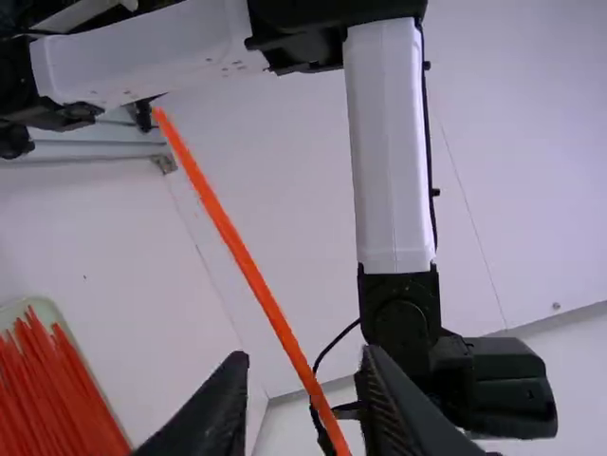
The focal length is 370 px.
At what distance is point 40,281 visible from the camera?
45.6cm

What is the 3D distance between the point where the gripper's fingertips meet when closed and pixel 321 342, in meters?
0.837

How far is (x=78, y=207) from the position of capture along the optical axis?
1.835 ft

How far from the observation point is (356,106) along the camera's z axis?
267mm

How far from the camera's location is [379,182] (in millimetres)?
268

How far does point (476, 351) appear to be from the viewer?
274mm

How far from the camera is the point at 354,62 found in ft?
0.860

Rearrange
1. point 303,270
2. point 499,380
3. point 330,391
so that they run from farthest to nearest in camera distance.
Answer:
1. point 330,391
2. point 303,270
3. point 499,380

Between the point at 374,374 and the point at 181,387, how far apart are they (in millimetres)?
651

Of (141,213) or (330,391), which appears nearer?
(141,213)

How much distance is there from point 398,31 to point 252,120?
1.902 ft

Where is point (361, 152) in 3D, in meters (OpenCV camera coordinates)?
(0.041, -0.058, 0.269)

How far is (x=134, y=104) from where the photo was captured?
0.747 meters

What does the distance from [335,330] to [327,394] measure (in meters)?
0.172

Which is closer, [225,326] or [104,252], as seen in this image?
[104,252]

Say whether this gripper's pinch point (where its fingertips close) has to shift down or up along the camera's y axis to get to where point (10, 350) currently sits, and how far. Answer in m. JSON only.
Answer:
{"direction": "down", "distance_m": 0.090}

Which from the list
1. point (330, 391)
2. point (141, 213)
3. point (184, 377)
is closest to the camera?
point (184, 377)

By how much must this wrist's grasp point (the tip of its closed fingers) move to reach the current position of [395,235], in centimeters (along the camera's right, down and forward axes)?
(6.5, -3.3, 17.5)

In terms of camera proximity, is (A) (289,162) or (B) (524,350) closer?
(B) (524,350)

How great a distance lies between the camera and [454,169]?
0.773 m

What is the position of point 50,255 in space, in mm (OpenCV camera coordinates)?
(-334, 30, 484)

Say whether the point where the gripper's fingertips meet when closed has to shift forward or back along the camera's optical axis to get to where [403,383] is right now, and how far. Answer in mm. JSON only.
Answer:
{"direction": "back", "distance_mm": 22}

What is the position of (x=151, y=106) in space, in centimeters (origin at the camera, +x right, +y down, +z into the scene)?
(-33.5, -27.3, 80.7)

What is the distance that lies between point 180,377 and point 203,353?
0.312 ft

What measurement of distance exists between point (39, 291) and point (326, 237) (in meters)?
0.541

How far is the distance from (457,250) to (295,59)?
0.634 m

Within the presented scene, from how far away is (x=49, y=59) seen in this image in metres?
0.305
